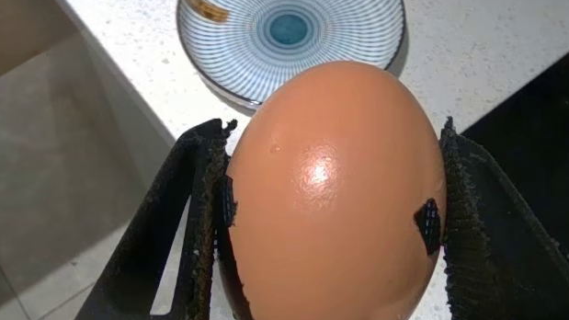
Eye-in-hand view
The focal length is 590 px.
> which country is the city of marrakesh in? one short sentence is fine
marrakesh is in morocco.
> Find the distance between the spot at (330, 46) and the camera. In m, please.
0.49 m
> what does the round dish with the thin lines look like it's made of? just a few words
glazed ceramic
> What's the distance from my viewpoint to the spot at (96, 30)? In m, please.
0.50 m
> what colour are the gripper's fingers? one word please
black
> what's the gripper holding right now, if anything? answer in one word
egg
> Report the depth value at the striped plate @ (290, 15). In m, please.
0.50 m
